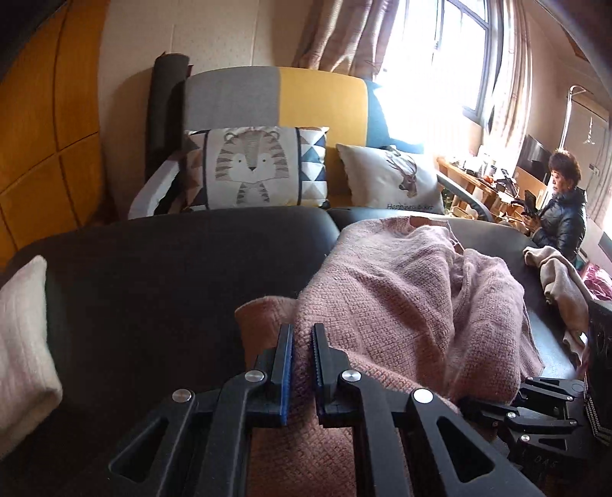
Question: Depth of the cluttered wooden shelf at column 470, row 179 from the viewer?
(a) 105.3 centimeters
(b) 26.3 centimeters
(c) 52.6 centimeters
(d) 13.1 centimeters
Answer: a

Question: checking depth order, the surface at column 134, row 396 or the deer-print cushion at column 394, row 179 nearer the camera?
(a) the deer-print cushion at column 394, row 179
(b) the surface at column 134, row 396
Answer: b

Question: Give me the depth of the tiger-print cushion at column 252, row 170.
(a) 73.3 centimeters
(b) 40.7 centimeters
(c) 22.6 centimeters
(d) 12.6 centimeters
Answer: a

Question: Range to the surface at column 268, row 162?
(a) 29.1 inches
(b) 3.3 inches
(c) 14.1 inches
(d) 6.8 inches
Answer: a

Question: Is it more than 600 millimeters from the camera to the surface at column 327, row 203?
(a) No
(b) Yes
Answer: b

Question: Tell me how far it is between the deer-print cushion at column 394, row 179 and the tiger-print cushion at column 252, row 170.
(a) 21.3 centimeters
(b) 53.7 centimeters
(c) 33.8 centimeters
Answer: b

